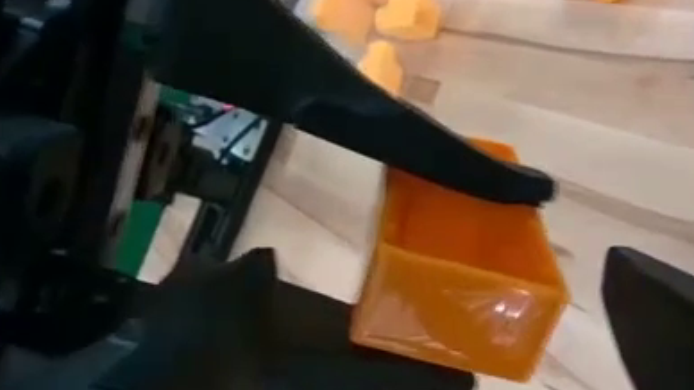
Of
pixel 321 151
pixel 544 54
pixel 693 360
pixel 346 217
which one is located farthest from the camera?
pixel 321 151

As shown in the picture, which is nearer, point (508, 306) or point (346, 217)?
point (508, 306)

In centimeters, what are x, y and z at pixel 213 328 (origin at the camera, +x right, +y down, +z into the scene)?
(-1.7, 1.7, 7.9)

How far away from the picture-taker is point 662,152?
0.352 meters

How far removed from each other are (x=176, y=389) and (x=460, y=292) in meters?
0.043

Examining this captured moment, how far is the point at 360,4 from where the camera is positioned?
516 millimetres

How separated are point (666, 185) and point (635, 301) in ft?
0.975

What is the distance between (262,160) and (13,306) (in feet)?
1.852

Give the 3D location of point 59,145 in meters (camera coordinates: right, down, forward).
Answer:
(-0.046, -0.008, 0.098)

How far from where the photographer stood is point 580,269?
0.375 metres

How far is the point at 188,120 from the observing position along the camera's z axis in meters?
0.725

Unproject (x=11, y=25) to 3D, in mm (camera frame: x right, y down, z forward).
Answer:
(-53, -27, 97)

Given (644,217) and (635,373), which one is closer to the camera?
(635,373)

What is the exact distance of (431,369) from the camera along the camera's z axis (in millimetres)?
115

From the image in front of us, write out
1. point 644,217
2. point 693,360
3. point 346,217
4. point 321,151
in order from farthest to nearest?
point 321,151 > point 346,217 > point 644,217 > point 693,360

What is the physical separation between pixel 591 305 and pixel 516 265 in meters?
0.303

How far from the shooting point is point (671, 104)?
13.96 inches

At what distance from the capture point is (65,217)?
107 millimetres

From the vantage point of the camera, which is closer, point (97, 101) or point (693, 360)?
point (693, 360)

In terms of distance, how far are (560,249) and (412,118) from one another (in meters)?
0.320

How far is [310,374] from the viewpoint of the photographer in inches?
4.42

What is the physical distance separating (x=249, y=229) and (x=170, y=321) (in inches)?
23.52

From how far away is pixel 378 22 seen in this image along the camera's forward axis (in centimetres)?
52.3
